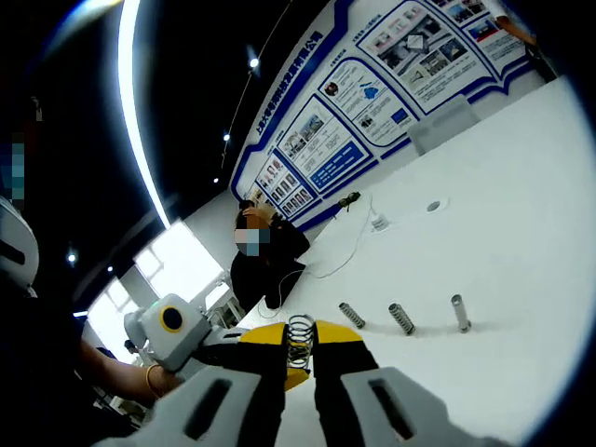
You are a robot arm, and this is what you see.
Relative to the camera, the point at x=372, y=242 is deeper than the point at x=361, y=380 by 47 centimeters.
Measured from the camera, the point at x=334, y=107 is 200 centimeters away.
The camera is separated from the point at x=347, y=174 by 258 centimeters.
The point at x=202, y=338 lies at roughly 17 centimeters from the camera.
From where the picture was taken, the point at x=298, y=155 is about 287 centimeters away.
The Euclidean distance from the point at x=372, y=242 to the point at x=361, y=380 measures 50 centimeters.
From the point at x=334, y=107 to the point at x=298, y=155 it is 102 centimeters.
